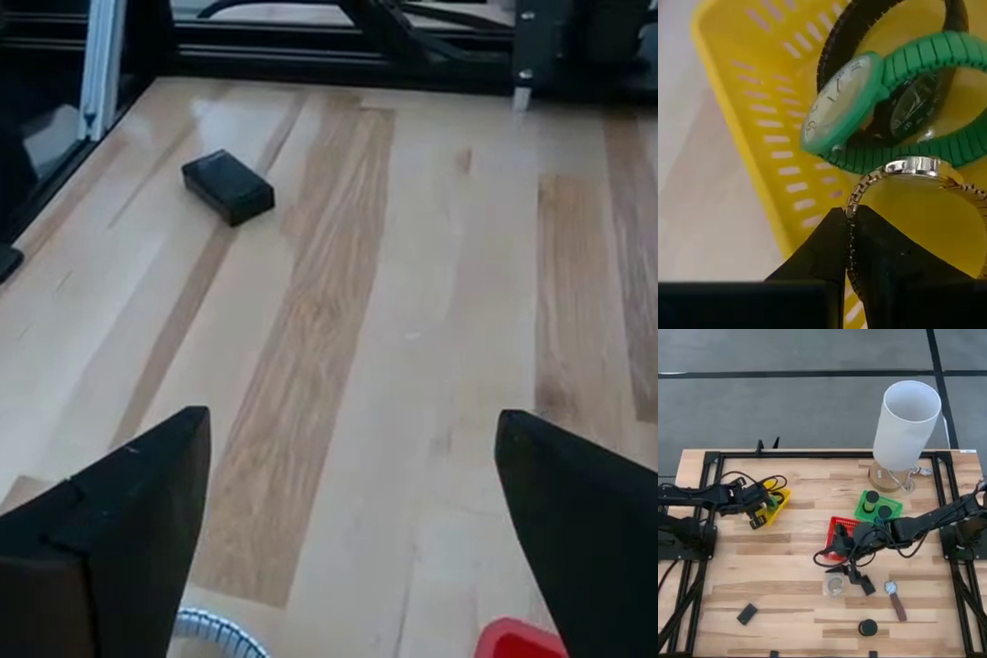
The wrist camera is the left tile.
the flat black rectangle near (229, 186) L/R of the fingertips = left
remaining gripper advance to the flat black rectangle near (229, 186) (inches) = 11.4
